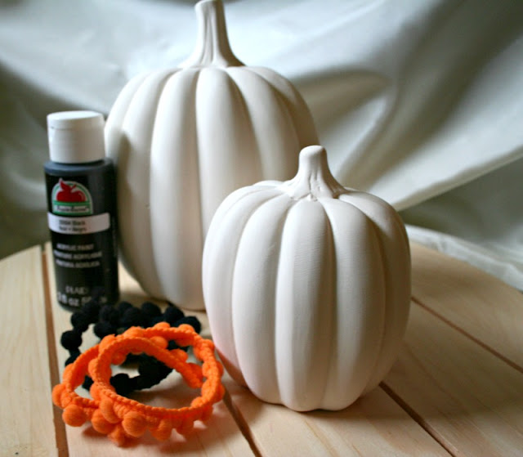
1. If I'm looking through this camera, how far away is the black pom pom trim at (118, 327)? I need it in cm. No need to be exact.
The range from the camera to the black pom pom trim at (118, 327) is 58 cm.
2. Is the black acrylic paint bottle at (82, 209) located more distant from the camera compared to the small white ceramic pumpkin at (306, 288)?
Yes.
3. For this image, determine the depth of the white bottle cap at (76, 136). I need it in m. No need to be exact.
The distance between the lens and the white bottle cap at (76, 136) is 0.59 m.
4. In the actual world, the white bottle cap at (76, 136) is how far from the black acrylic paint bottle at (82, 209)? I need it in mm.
The white bottle cap at (76, 136) and the black acrylic paint bottle at (82, 209) sit about 42 mm from each other.
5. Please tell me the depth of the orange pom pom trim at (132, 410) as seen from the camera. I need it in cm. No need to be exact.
From the viewpoint of this photo, the orange pom pom trim at (132, 410) is 49 cm away.
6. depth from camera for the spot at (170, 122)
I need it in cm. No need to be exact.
In this image, the depth of the spot at (170, 122) is roughly 60 cm.
